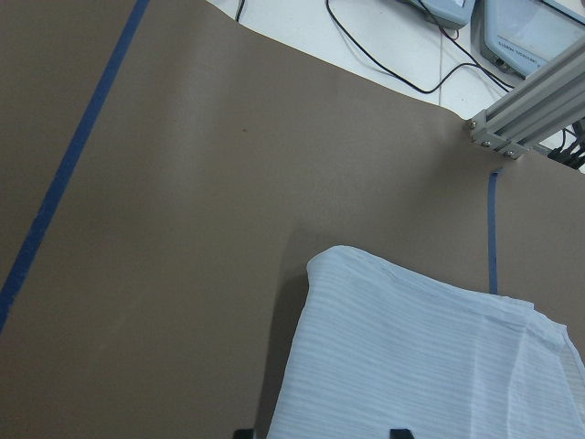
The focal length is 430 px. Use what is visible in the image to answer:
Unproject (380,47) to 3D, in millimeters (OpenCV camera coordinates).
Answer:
(133, -265, 643)

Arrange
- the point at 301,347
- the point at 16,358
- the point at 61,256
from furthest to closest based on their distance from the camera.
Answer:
1. the point at 301,347
2. the point at 61,256
3. the point at 16,358

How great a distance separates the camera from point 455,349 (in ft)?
1.249

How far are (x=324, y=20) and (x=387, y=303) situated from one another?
0.443m

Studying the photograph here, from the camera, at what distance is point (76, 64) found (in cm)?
34.6

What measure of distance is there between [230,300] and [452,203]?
0.254 m

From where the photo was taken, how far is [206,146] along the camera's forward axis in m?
0.363

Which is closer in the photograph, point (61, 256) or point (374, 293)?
point (61, 256)

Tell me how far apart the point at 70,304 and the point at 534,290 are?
428mm

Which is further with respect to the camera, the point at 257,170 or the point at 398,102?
the point at 398,102

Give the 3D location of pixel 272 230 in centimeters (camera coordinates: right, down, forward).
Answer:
(-1.7, 0.7, 35.8)

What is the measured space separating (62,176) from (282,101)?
0.670 ft

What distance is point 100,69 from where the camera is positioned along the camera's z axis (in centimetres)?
35.2

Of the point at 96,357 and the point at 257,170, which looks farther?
the point at 257,170

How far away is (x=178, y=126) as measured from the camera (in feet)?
1.181

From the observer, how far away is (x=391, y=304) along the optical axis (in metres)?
0.373

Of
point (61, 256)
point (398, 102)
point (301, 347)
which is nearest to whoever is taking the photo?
point (61, 256)

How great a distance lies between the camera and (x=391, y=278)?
382 millimetres

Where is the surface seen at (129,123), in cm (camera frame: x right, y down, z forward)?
(-13.3, -8.0, 34.5)

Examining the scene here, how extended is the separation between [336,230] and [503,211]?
0.681 feet

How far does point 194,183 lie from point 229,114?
7.7cm

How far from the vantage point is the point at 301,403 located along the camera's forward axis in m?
0.313

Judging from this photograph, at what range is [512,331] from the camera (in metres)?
0.410
